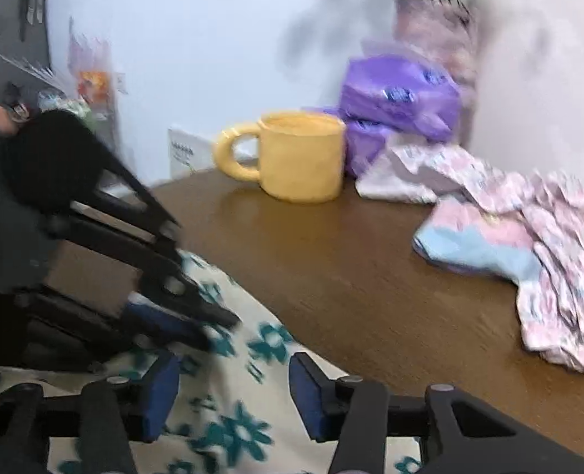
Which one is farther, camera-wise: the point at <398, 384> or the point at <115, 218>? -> The point at <398, 384>
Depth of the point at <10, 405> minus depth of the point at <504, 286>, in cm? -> -25.9 cm
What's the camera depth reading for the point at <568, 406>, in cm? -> 21.1 cm
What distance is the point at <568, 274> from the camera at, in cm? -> 29.0 cm
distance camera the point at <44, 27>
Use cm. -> 199.6 cm
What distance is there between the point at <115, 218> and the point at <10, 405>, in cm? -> 11.0 cm
